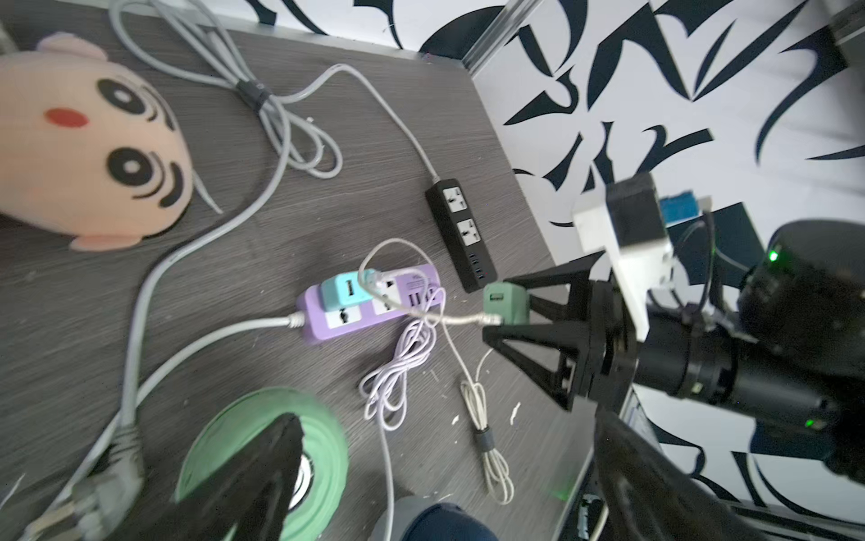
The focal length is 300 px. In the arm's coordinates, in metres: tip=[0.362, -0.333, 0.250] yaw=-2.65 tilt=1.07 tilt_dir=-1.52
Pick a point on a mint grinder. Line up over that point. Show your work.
Mint grinder: at (328, 453)
Where the gripper would land: (318, 425)
Offset right in the image: about 0.007 m
Offset up in the image: about -0.014 m
Image right, in the arm's axes = (cos(yaw), sin(yaw)) = (cos(-2.65), sin(-2.65)) = (-0.882, -0.472)
Image up, in the arm's axes = (-sin(yaw), cos(yaw)) = (0.472, -0.882)
Move = offset right * image right + offset up * image up = 0.007 * (-0.882, -0.472) + (-0.014) * (0.472, -0.882) = (-0.013, 0.009) m
Target = tip + move = (0.362, -0.333) + (-0.013, 0.009) = (0.349, -0.324) m
Length of the move = sqrt((-0.013)^2 + 0.009^2) = 0.016 m
Lined up before the move (within 0.02 m)? 0.016 < 0.02, so yes
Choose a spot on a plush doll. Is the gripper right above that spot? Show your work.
Plush doll: at (89, 140)
Where the gripper would land: (318, 425)
Offset right in the image: about -0.147 m
Offset up in the image: about 0.137 m
Image right, in the arm's axes = (cos(yaw), sin(yaw)) = (cos(-2.65), sin(-2.65)) = (-0.882, -0.472)
Image up, in the arm's axes = (-sin(yaw), cos(yaw)) = (0.472, -0.882)
Move = offset right * image right + offset up * image up = -0.147 * (-0.882, -0.472) + 0.137 * (0.472, -0.882) = (0.194, -0.051) m
Target = tip + move = (0.362, -0.333) + (0.194, -0.051) = (0.556, -0.384) m
Length of the move = sqrt(0.194^2 + (-0.051)^2) = 0.201 m
Lined up (within 0.02 m)? 0.201 >= 0.02, so no
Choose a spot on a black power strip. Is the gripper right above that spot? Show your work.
Black power strip: at (463, 234)
Where the gripper would land: (318, 425)
Offset right in the image: about 0.193 m
Offset up in the image: about 0.227 m
Image right, in the arm's axes = (cos(yaw), sin(yaw)) = (cos(-2.65), sin(-2.65)) = (-0.882, -0.472)
Image up, in the arm's axes = (-sin(yaw), cos(yaw)) = (0.472, -0.882)
Move = offset right * image right + offset up * image up = 0.193 * (-0.882, -0.472) + 0.227 * (0.472, -0.882) = (-0.063, -0.291) m
Target = tip + move = (0.362, -0.333) + (-0.063, -0.291) = (0.299, -0.624) m
Length of the move = sqrt((-0.063)^2 + (-0.291)^2) = 0.298 m
Lined up (within 0.02 m)? 0.298 >= 0.02, so no
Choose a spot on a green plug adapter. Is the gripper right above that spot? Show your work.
Green plug adapter: at (506, 301)
Where the gripper would land: (318, 425)
Offset right in the image: about 0.112 m
Offset up in the image: about 0.080 m
Image right, in the arm's axes = (cos(yaw), sin(yaw)) = (cos(-2.65), sin(-2.65)) = (-0.882, -0.472)
Image up, in the arm's axes = (-sin(yaw), cos(yaw)) = (0.472, -0.882)
Move = offset right * image right + offset up * image up = 0.112 * (-0.882, -0.472) + 0.080 * (0.472, -0.882) = (-0.061, -0.123) m
Target = tip + move = (0.362, -0.333) + (-0.061, -0.123) = (0.301, -0.456) m
Length of the move = sqrt((-0.061)^2 + (-0.123)^2) = 0.137 m
Lined up (within 0.02 m)? 0.137 >= 0.02, so no
